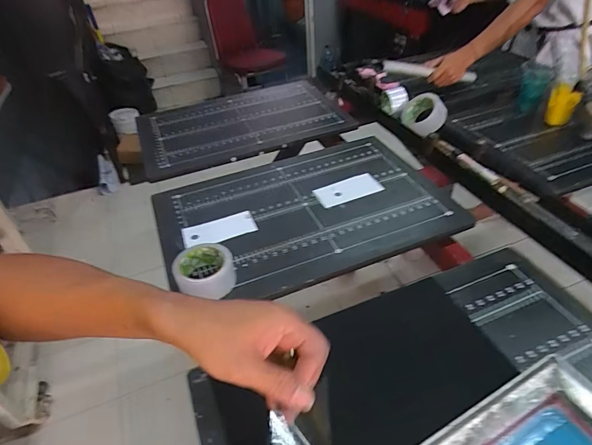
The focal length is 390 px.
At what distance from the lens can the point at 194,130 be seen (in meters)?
1.206

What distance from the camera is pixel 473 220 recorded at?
779 millimetres

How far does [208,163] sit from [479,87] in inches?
36.47

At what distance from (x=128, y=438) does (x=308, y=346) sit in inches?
55.03

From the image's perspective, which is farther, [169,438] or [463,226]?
[169,438]

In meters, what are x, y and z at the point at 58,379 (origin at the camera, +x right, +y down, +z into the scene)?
(-0.977, 0.643, 1.595)

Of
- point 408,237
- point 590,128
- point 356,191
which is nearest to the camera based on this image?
point 408,237

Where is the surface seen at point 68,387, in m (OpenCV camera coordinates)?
(-0.920, 0.665, 1.569)

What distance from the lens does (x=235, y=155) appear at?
42.23 inches

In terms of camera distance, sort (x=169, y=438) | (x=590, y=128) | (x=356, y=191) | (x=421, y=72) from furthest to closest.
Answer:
(x=169, y=438) → (x=421, y=72) → (x=590, y=128) → (x=356, y=191)

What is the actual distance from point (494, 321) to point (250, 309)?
1.511ft

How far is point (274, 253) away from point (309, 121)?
0.571m

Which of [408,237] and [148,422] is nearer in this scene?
[408,237]

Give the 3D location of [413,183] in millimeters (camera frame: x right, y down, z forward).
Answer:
(274, -90, 904)

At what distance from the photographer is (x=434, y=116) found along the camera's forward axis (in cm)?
99.8

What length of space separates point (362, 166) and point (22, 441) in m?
1.549

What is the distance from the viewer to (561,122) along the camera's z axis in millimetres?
1041

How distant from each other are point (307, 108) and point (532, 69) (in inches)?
26.06

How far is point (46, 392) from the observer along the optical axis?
4.987 feet

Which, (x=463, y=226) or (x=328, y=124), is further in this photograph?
(x=328, y=124)

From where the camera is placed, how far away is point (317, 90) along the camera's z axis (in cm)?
133.0

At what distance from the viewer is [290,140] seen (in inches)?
43.82

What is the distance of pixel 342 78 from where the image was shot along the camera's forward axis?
1376 millimetres
